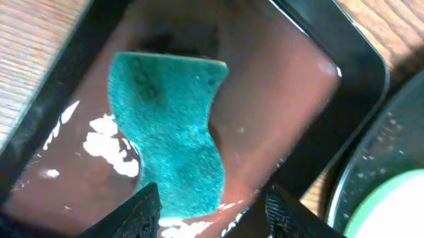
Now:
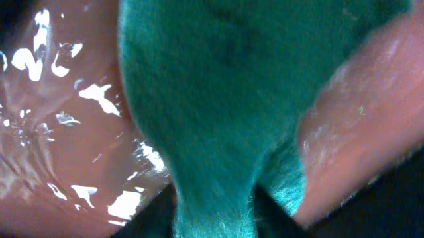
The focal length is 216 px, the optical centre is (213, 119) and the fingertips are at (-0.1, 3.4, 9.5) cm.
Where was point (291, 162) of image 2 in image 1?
[210, 167]
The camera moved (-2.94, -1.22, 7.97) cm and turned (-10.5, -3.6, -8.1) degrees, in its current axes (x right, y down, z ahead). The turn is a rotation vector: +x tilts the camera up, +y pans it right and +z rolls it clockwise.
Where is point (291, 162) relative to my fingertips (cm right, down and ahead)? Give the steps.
Same point in image 1: (210, 167)
Lens distortion: small
Corrected for the turn = (210, 167) rotated by (10.5, 3.6, 8.1) degrees = (220, 127)
Disparity in x = 220 − 291 = -71 px
Pixels from centre = 220 − 213 = 7 px
Depth = (focal length × move right − pixels from centre × move ahead) ÷ disparity = (216 × (-2.94) − 7 × 7.97) ÷ (-71) = (-635.04 − 55.79) ÷ (-71) = -690.83 ÷ (-71) = 9.7 cm
Right of the camera = (x − centre x) × depth ÷ focal length = (291 − 213) × 9.7 ÷ 216 = 3.5 cm
Down from the camera = (y − centre y) × depth ÷ focal length = (162 − 119) × 9.7 ÷ 216 = 1.9 cm
Offset = (right, down, depth) − fingertips = (3.5, 1.9, 9.7) − (-0.1, 3.4, 9.5) = (3.6, -1.5, 0.2) cm
Between the fingers? maybe
